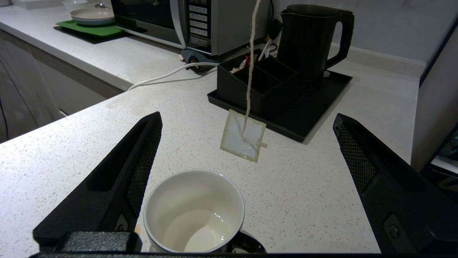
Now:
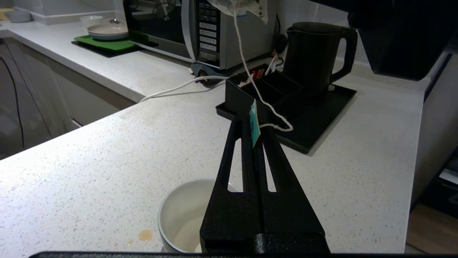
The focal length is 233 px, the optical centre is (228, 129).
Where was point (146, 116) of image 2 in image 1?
[134, 105]
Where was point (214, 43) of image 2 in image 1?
[205, 28]
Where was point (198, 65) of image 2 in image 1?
[189, 51]
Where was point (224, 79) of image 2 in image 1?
[215, 65]
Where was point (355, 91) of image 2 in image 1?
[350, 78]
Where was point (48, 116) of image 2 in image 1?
[34, 107]
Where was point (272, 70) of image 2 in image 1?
[265, 55]
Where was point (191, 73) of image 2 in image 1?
[182, 59]
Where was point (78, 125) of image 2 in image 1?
[64, 115]
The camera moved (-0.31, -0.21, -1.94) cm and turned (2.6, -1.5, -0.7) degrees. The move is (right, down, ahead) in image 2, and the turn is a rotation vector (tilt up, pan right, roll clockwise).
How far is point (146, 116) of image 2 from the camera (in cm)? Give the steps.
Same point in image 1: (134, 105)
Lens distortion: small
With the camera's turn undone = (134, 105) rotated by (-2.6, 1.5, 0.7) degrees = (142, 115)
Shift in x = 142 - 146 = -4 px, too small to triangulate
Estimated depth: about 54.9 cm
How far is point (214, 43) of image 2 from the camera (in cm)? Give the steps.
Same point in image 1: (205, 28)
Lens distortion: small
With the camera's turn undone = (205, 28) rotated by (-2.6, 1.5, 0.7) degrees = (213, 40)
Shift in y = 40 - 43 = -3 px, too small to triangulate
Estimated depth: about 68.7 cm
